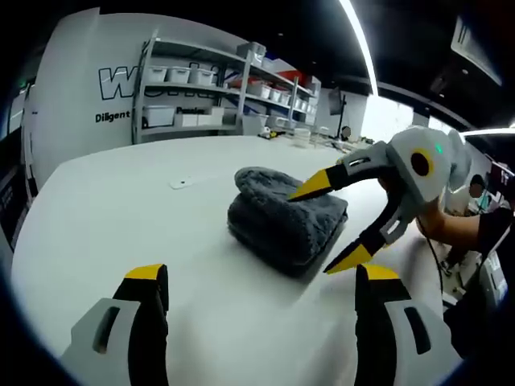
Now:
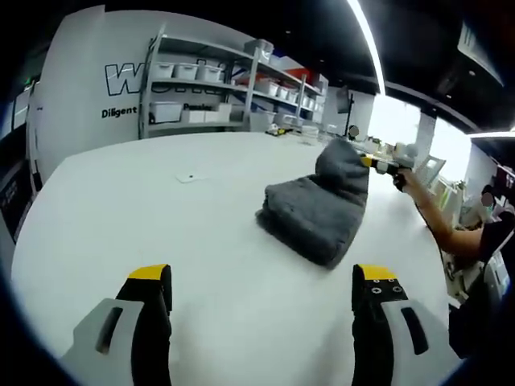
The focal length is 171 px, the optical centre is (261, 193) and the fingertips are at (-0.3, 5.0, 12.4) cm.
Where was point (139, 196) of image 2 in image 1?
[133, 202]
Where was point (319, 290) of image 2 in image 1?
[310, 294]
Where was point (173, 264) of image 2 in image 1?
[167, 268]
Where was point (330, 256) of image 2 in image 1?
[314, 259]
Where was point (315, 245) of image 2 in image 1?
[299, 248]
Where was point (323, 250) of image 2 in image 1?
[307, 252]
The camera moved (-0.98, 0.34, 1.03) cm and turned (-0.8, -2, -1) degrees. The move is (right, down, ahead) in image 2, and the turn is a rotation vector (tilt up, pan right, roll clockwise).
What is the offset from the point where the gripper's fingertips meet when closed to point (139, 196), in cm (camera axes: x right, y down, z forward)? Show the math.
Match in image 1: (133, 202)
Lens distortion: too large to triangulate
Estimated depth ≈ 26.3 cm
Right of the camera ≈ -22.8 cm
Down from the camera ≈ 0.6 cm
From the fingertips = (right, down, depth) - fingertips = (-22.8, 0.6, 26.3) - (-0.3, 5.0, 12.4) = (-22.5, -4.4, 13.9) cm
Between the fingers? no
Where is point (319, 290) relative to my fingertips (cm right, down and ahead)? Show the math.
Match in image 1: (310, 294)
Lens distortion: too large to triangulate
Estimated depth ≈ 15.8 cm
Right of the camera ≈ 6.5 cm
Down from the camera ≈ 10.7 cm
From the fingertips = (right, down, depth) - fingertips = (6.5, 10.7, 15.8) - (-0.3, 5.0, 12.4) = (6.8, 5.7, 3.4) cm
Between the fingers? no
